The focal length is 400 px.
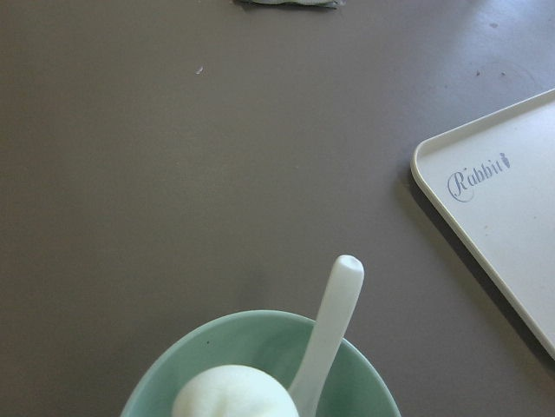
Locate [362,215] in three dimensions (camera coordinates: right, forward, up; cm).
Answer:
(6.6, 31.6, -0.3)

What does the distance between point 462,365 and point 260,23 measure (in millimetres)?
352

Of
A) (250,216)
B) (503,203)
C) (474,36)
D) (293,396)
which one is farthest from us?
(474,36)

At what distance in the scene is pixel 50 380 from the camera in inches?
8.56

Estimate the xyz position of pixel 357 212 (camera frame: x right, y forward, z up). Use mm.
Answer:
(62, 316, -1)

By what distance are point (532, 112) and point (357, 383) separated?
0.374 m

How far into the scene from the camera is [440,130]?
384 mm

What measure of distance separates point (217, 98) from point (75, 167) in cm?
12.6

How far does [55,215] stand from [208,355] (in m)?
0.143

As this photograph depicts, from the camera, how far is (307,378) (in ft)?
0.678

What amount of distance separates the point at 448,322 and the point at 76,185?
276mm

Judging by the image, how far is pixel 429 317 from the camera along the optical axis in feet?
0.932

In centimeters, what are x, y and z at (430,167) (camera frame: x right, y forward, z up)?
(13.4, 35.4, 3.8)

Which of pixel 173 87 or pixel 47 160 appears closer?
pixel 47 160

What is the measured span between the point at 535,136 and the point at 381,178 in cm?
19.3

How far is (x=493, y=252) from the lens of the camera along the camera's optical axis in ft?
1.061

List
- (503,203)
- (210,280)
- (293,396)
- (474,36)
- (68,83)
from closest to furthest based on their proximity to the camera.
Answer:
(293,396) → (210,280) → (68,83) → (503,203) → (474,36)

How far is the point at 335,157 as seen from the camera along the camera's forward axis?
339 mm

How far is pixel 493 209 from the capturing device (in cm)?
34.6

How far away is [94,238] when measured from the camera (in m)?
0.261

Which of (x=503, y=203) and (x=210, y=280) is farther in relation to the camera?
(x=503, y=203)

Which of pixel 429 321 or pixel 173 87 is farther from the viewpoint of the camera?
pixel 173 87

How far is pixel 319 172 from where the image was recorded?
1.074 feet
